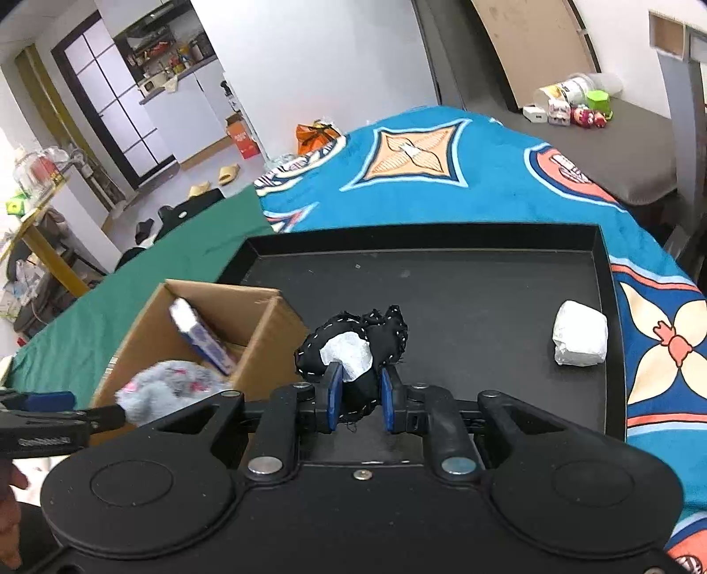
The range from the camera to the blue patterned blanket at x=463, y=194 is 379 millimeters.
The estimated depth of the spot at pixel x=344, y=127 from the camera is 1458 millimeters.
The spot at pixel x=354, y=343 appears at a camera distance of 138 millimeters.
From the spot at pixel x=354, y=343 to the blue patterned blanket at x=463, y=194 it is 306 millimeters.
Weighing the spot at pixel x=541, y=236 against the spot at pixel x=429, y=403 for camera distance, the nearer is the spot at pixel x=429, y=403.
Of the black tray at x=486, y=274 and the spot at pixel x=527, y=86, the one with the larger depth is the spot at pixel x=527, y=86.
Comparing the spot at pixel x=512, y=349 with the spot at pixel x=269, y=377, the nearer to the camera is the spot at pixel x=269, y=377.
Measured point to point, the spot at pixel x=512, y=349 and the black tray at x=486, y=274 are 79 millimeters apart.
